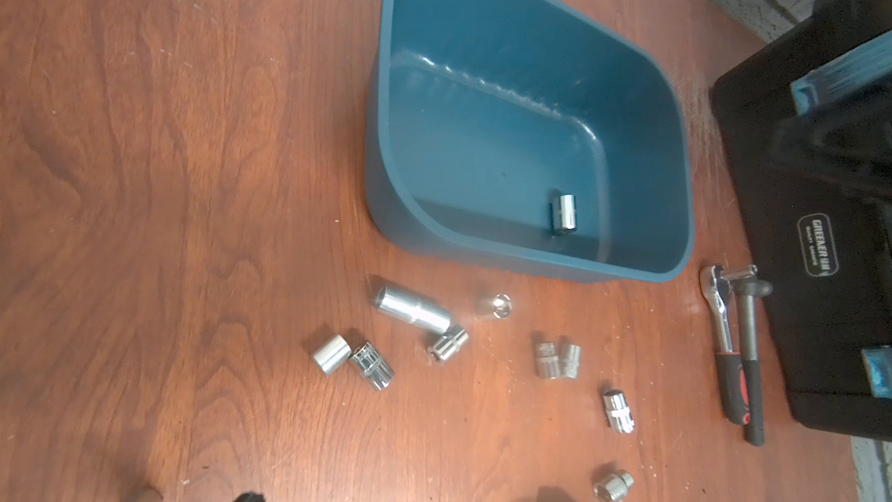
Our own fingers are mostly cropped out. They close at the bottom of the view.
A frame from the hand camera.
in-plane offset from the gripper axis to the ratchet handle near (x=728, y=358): right: 0.324 m; down: 0.117 m
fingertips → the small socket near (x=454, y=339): 0.139 m
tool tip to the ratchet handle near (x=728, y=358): 0.409 m
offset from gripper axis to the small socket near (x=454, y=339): right: 0.032 m; down: 0.037 m
